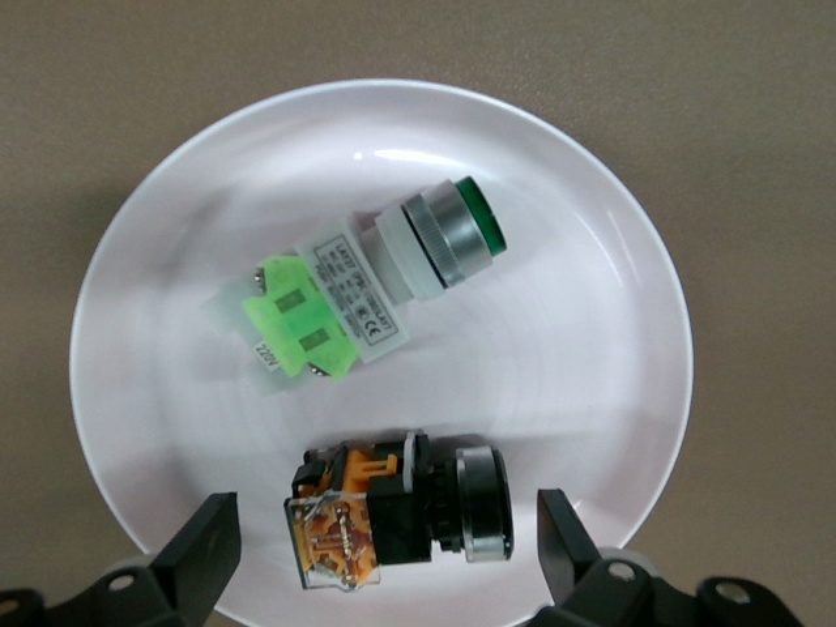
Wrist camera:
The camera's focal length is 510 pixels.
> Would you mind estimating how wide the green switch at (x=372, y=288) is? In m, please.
Around 0.036 metres.
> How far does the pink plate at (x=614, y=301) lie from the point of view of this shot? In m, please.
Around 0.157 metres.
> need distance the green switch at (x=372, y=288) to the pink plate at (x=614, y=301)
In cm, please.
Around 7.8 centimetres.
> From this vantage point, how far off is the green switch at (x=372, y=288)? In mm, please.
Around 129 millimetres.
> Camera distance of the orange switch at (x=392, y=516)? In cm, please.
Around 14.8 centimetres.
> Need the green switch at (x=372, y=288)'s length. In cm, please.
Around 6.8 centimetres.
